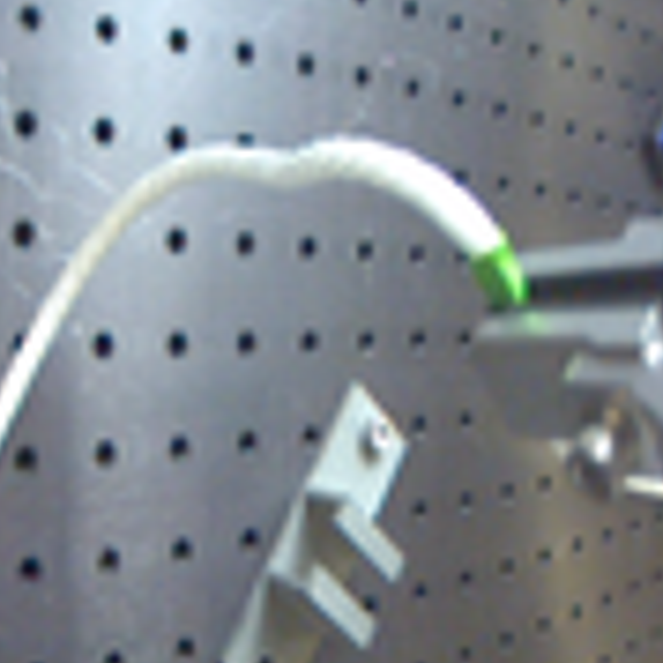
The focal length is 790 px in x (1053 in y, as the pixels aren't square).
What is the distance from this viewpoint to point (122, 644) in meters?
0.233

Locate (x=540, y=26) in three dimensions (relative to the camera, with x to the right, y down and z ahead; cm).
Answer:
(9.8, -10.8, 34.9)

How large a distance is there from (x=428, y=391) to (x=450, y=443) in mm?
20

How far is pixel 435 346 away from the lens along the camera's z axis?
307 millimetres

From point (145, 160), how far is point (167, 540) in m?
0.091

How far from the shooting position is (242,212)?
10.23 inches

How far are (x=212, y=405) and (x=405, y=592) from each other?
10.0 centimetres

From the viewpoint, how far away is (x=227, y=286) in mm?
256

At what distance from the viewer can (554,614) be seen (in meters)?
0.349

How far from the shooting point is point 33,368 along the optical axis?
205mm

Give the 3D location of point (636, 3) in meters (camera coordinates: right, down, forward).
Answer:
(0.169, -0.137, 0.398)

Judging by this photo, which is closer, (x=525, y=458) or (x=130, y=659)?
(x=130, y=659)

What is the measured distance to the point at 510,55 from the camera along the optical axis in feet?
1.103

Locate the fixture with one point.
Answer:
(324, 554)

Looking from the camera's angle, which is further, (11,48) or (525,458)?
(525,458)

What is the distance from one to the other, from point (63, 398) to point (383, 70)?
0.499 feet

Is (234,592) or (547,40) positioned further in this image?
(547,40)

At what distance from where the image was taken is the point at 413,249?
0.308 meters
